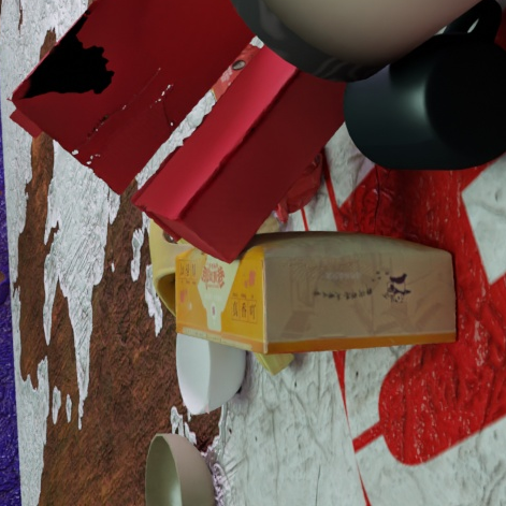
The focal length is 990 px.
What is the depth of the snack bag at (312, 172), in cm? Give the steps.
Edges: (235, 60), (307, 204)
Real size across the view ~ 14.8 cm
Apparent size = sqrt((307 - 235)**2 + (204 - 60)**2) = 161 px
Depth = focal length * real size / apparent size = 990 * 14.8 / 161 = 91.0 cm
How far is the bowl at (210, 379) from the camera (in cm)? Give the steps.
Edges: (195, 337), (195, 415)
Real size across the view ~ 8.3 cm
Apparent size = 415 - 337 = 78 px
Depth = focal length * real size / apparent size = 990 * 8.3 / 78 = 105.3 cm
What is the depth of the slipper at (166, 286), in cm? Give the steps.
Edges: (273, 214), (273, 374)
Real size across the view ~ 15.9 cm
Apparent size = 374 - 214 = 160 px
Depth = focal length * real size / apparent size = 990 * 15.9 / 160 = 98.4 cm
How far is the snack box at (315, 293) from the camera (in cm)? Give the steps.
Edges: (174, 291), (455, 291)
Real size across the view ~ 20.9 cm
Apparent size = 455 - 174 = 281 px
Depth = focal length * real size / apparent size = 990 * 20.9 / 281 = 73.6 cm
